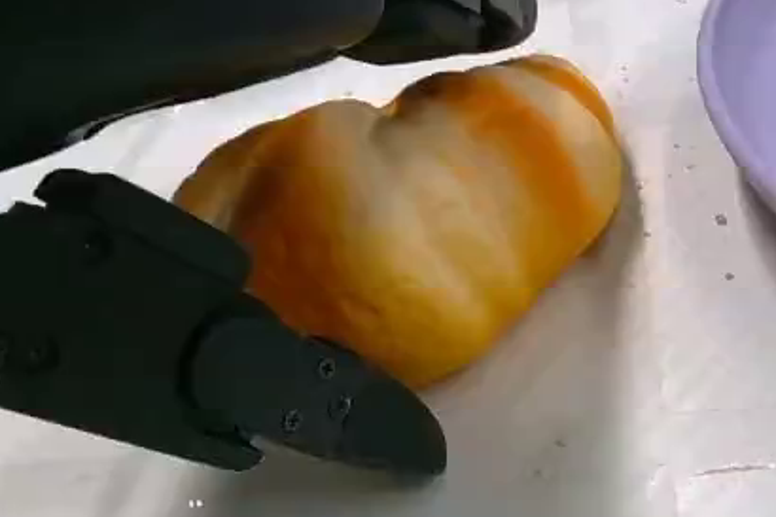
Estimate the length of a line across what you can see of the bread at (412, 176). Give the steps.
True size ≈ 5.4 cm
Opposite edges: (336, 101), (536, 300)
Apparent size = √((536 − 336)² + (300 − 101)²) = 282 px
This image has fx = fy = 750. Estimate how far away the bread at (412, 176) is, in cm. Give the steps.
Depth = focal length × true size ÷ apparent size = 750 × 5.4 ÷ 282 = 14.4 cm
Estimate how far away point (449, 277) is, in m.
0.134
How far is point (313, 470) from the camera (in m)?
0.144
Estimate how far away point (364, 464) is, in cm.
11.4
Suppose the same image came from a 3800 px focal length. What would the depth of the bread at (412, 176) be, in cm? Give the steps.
Depth = focal length × true size ÷ apparent size = 3800 × 5.4 ÷ 282 = 72.8 cm
